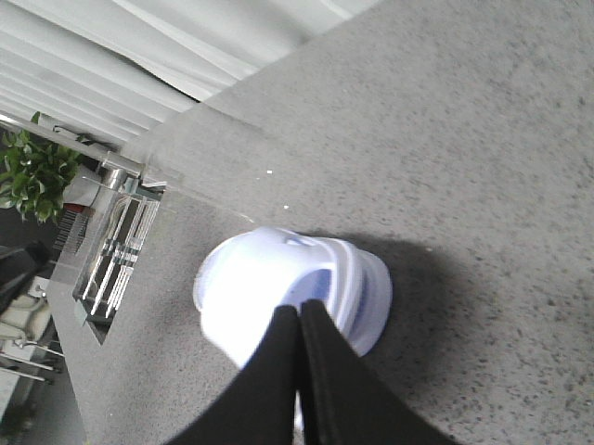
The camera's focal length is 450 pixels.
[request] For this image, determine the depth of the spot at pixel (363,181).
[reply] The spot at pixel (363,181) sits about 38.8 cm away.
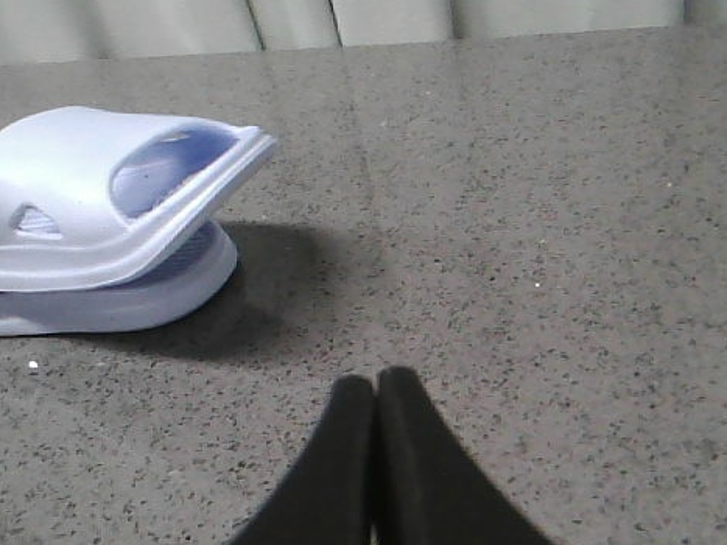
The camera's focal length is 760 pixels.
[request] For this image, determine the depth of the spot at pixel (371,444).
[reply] The spot at pixel (371,444) sits about 9.2 cm away.
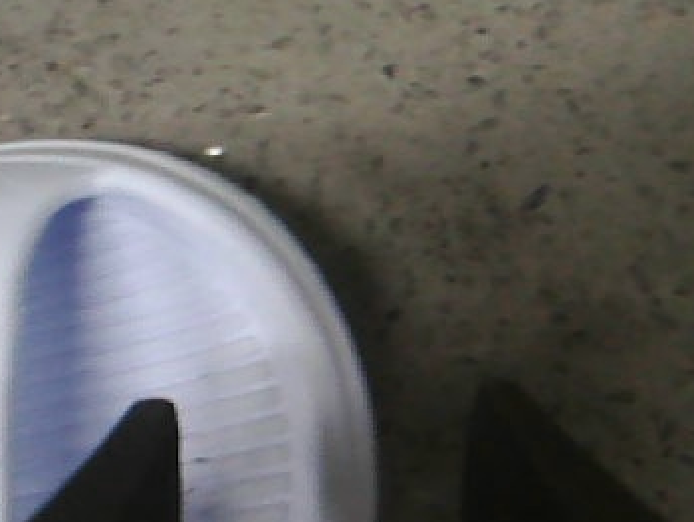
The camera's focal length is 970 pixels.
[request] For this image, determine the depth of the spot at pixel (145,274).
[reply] The spot at pixel (145,274) sits about 16.4 cm away.
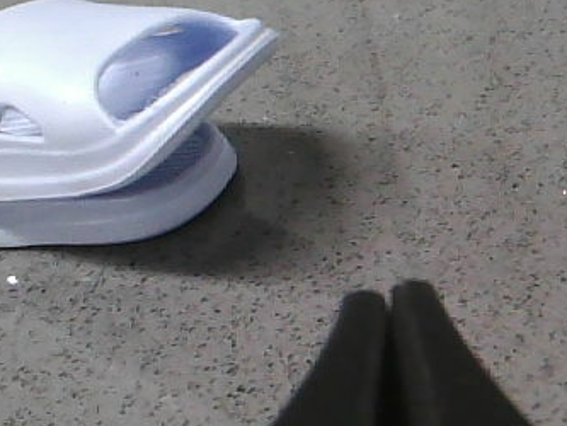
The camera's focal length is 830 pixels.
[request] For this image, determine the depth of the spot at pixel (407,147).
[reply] The spot at pixel (407,147) sits about 38.6 cm away.
